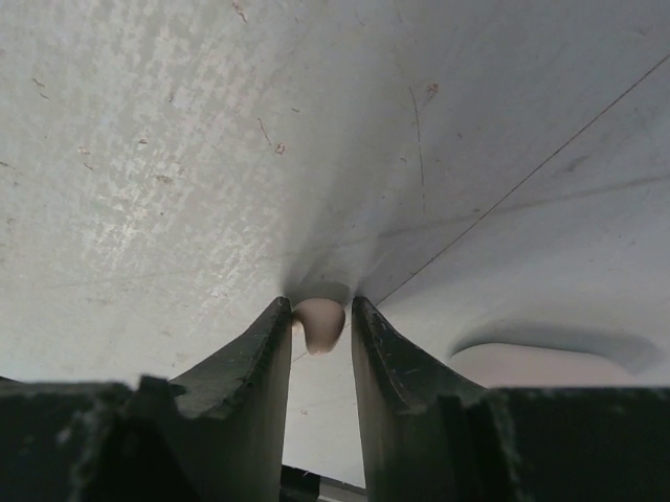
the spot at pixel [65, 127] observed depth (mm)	107
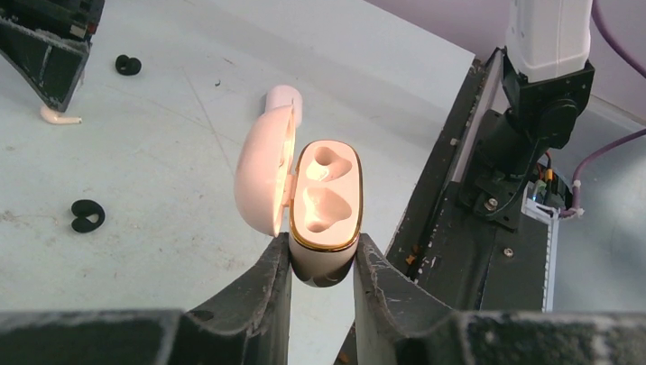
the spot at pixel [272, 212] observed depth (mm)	110
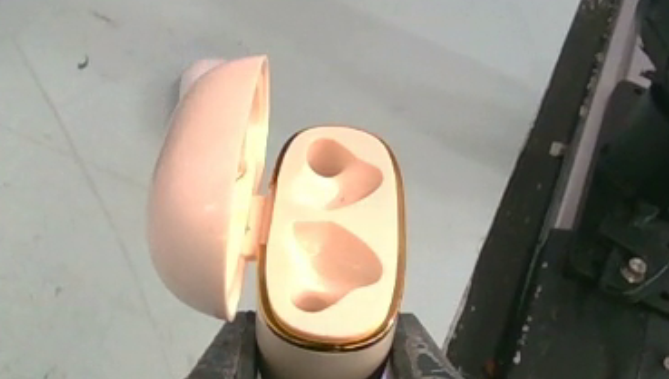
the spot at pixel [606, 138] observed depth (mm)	484
